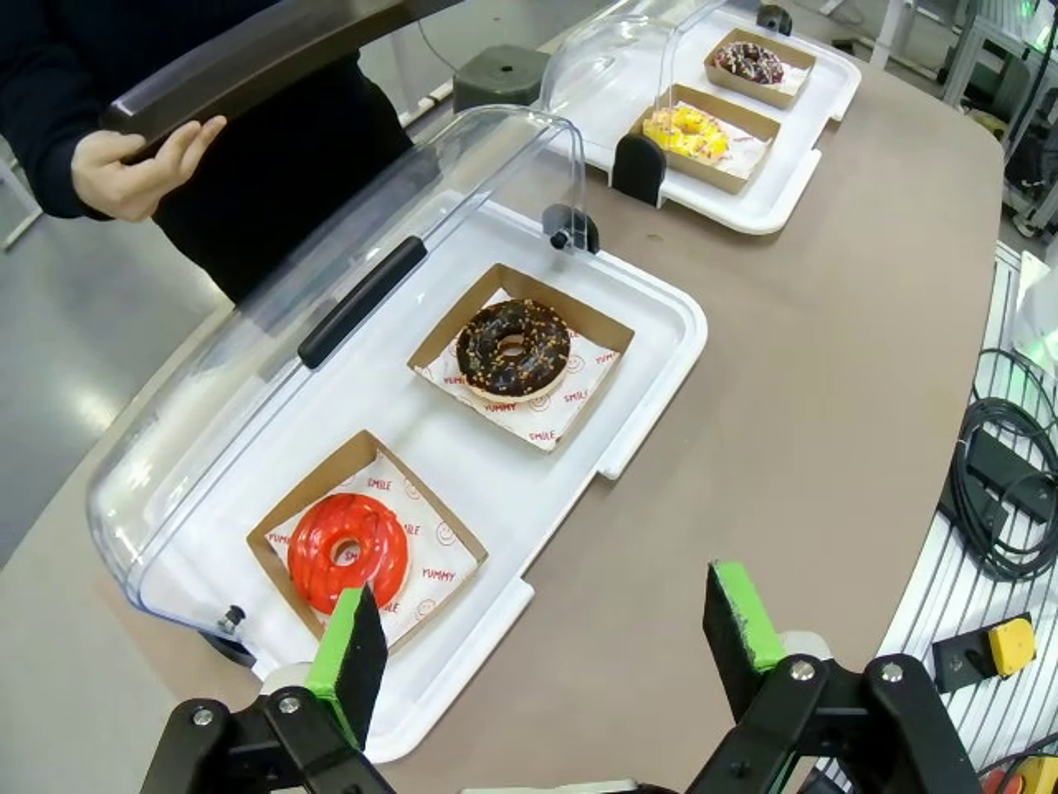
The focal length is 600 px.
Which image direction, right or left, takes a centred tool toward the shallow brown cardboard carton near [357, 454]?
left
If a visual-servo error is the chocolate donut near [513, 348]'s pixel position minus the red glazed donut near [343, 520]'s, does the x part of that error point left or right?
right
Would pulling the red glazed donut near [343, 520] toward the chocolate donut near [513, 348] mean dragging it to the left in the image?
no
If a horizontal line sweeps down the photo from its top edge, which would it touch first, the chocolate donut near [513, 348] or the red glazed donut near [343, 520]?
the chocolate donut
